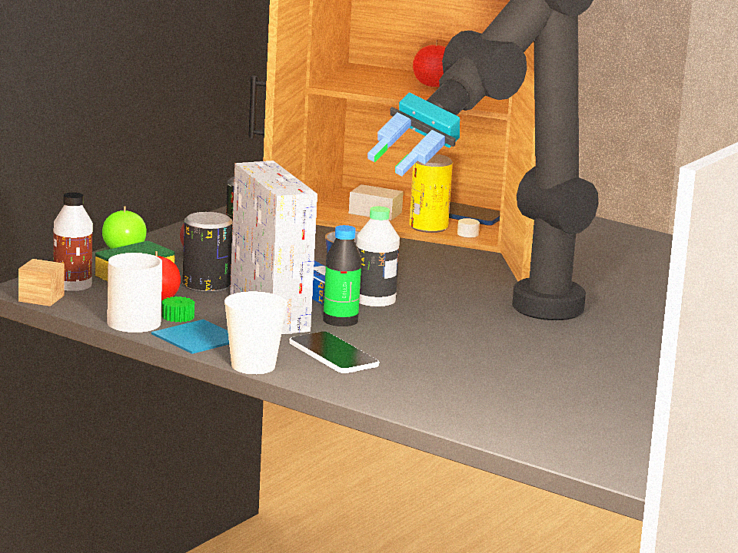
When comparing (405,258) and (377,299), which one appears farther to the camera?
(405,258)

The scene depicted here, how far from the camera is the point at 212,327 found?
3.210 meters

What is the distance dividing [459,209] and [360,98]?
0.295 metres

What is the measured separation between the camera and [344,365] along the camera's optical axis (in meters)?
3.083

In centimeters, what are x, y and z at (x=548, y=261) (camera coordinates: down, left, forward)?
(-2.3, -27.3, 332.2)

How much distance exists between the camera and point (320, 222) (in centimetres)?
371.7

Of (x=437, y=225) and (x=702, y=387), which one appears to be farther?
(x=437, y=225)

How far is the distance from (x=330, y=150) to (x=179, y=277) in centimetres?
60.1

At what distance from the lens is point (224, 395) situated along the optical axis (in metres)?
4.297

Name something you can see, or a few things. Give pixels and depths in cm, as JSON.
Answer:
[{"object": "bottle", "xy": [74, 243], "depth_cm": 331.4}, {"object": "mug", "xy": [134, 292], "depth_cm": 316.4}]

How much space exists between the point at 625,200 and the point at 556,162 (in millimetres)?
2606

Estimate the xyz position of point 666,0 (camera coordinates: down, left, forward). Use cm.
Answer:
(-71.1, -76.6, 562.7)

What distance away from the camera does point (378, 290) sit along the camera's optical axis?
3.340 metres

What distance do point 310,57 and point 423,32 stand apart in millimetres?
243

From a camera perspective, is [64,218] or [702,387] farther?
[64,218]

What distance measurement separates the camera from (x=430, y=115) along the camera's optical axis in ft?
10.200

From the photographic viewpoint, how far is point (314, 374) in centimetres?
306.6

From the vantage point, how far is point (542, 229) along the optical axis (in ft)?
10.869
